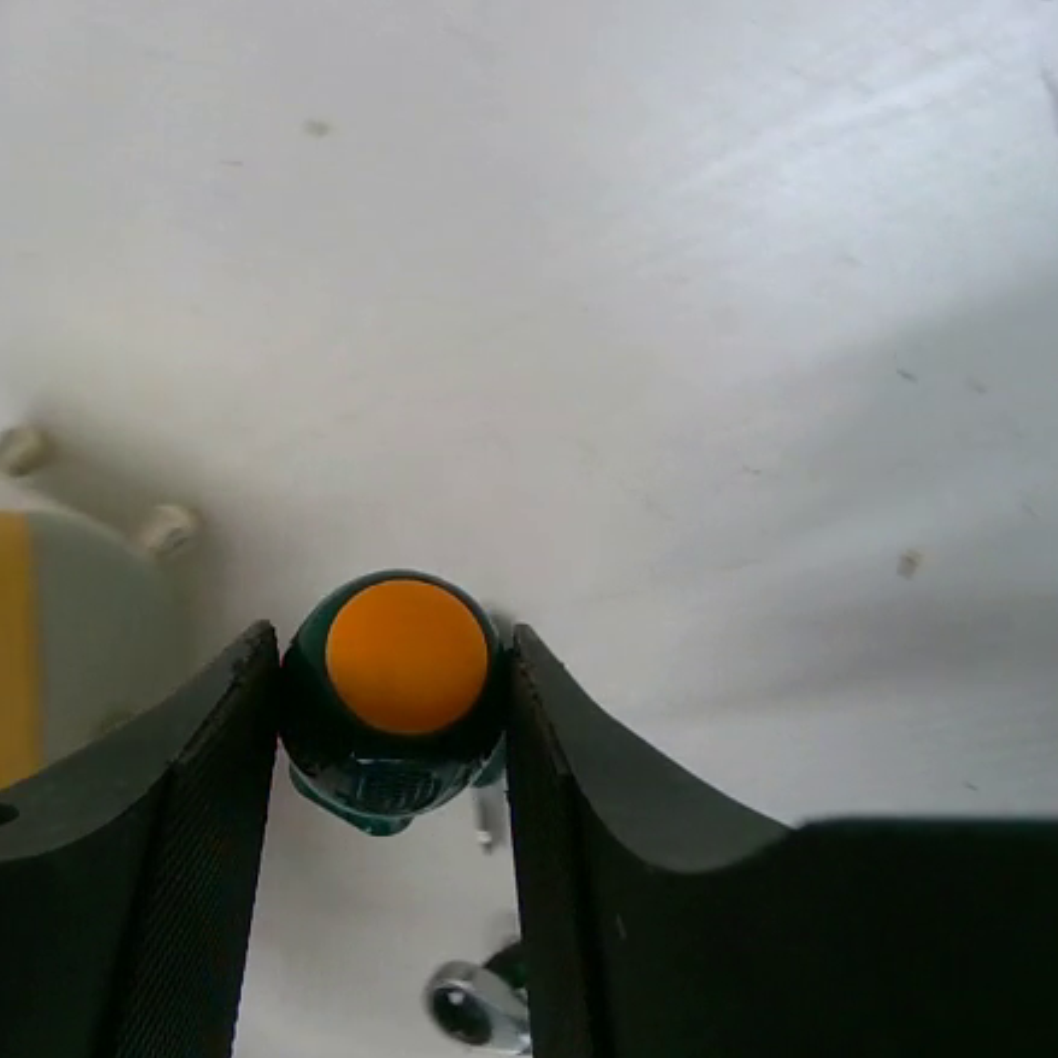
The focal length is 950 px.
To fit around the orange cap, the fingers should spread 22 millimeters.
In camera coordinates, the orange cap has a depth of 127 millimeters.
